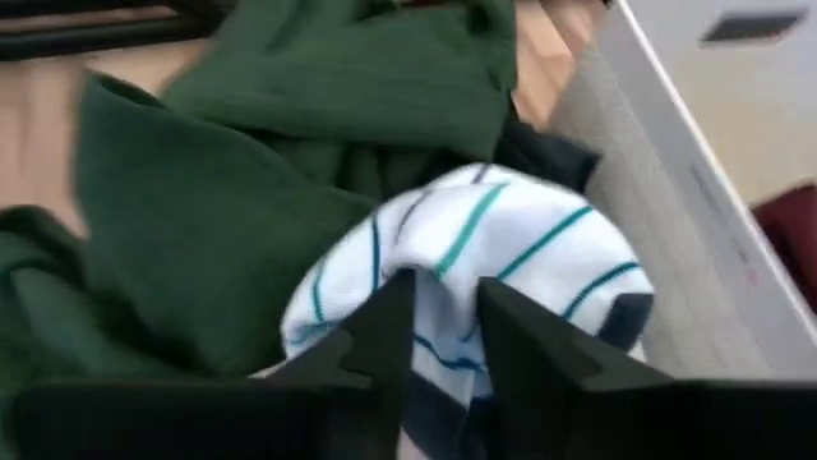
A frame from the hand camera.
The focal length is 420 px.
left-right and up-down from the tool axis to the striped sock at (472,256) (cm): 0.6 to the right and 1.3 up
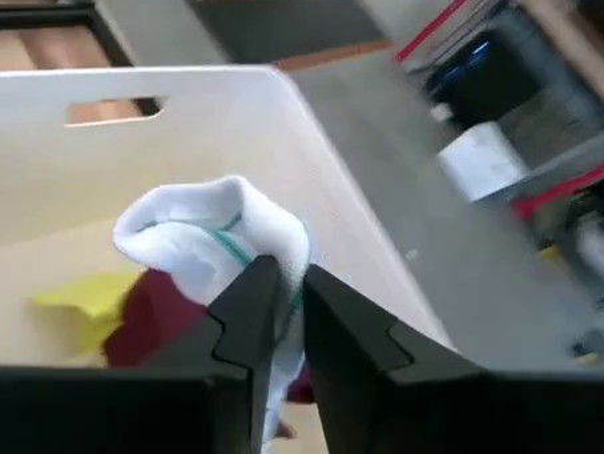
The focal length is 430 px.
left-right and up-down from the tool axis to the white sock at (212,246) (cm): 1.9 to the left and 0.6 up
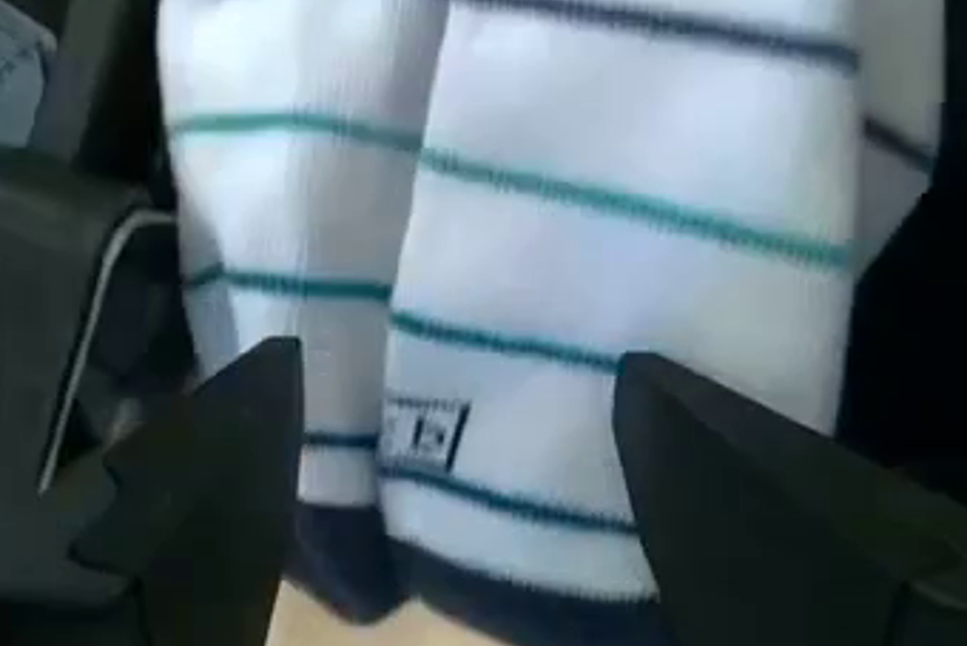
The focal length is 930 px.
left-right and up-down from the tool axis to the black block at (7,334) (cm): 5.1 to the left and 1.2 up
